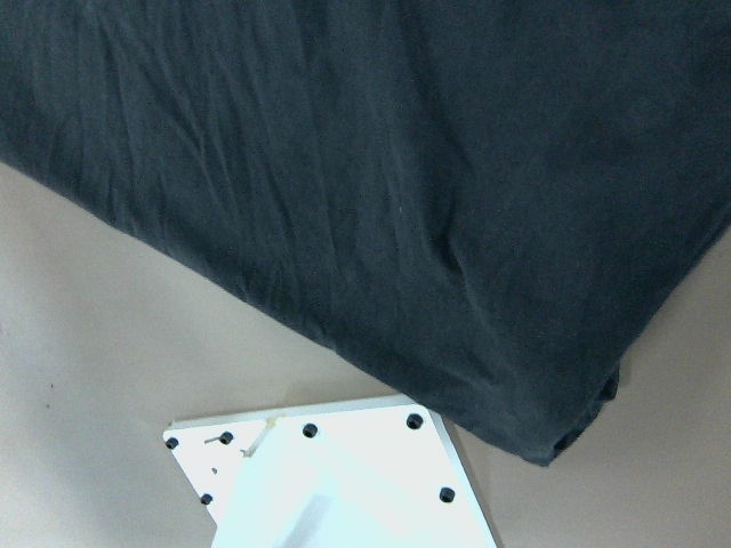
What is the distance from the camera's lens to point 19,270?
1.397 feet

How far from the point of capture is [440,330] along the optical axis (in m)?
0.304

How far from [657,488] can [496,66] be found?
0.247 m

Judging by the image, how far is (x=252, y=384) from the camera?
0.379 m

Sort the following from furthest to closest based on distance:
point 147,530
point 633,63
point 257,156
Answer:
point 147,530 > point 257,156 > point 633,63

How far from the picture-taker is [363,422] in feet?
1.150

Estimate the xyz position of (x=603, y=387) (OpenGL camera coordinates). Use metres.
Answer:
(0.126, -0.062, -0.282)

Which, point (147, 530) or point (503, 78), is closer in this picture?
point (503, 78)

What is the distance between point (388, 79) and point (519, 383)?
0.574 feet

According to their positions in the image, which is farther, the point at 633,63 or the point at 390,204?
the point at 390,204

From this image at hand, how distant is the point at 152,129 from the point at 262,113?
80mm

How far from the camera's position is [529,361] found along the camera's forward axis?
283 millimetres

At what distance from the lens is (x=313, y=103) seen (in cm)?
27.8

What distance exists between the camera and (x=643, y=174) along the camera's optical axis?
0.238 metres

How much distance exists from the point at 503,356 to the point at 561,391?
35 millimetres

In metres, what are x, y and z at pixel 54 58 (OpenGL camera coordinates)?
(-0.195, 0.133, -0.328)

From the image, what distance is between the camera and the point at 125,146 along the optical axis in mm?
337

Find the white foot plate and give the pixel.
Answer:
[331, 469]
